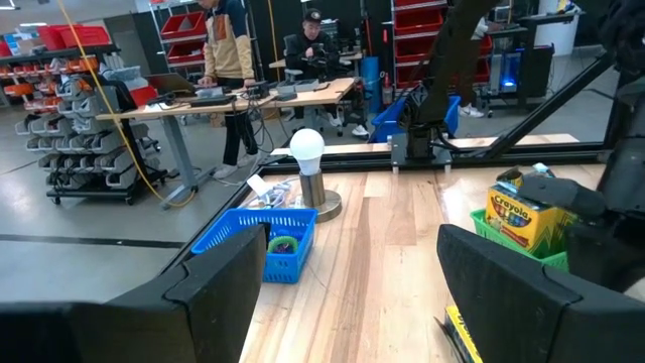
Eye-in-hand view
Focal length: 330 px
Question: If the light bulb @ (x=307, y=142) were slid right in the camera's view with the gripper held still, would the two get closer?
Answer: yes

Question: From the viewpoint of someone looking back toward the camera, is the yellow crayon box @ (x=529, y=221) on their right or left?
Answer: left

